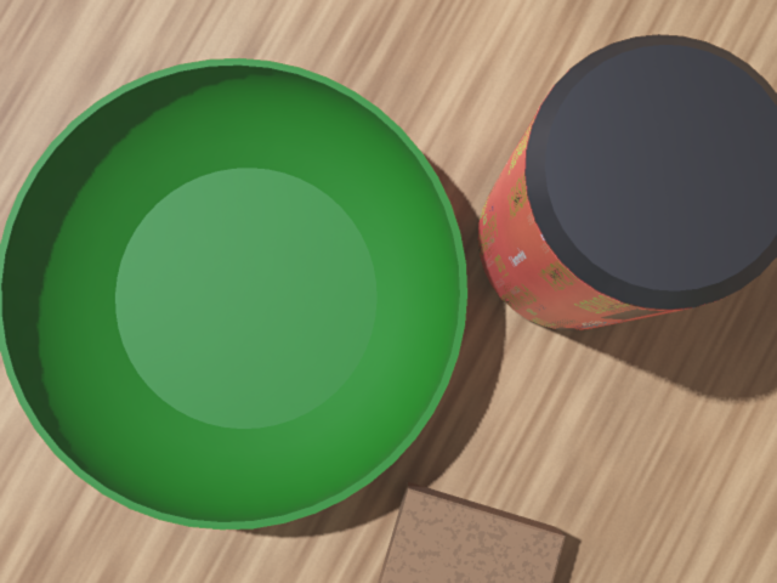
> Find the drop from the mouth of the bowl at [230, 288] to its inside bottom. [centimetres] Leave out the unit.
3
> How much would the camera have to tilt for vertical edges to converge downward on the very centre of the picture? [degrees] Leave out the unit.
5
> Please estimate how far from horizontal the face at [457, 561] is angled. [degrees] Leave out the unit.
0
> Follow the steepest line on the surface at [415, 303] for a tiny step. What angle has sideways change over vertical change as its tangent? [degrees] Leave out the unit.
52
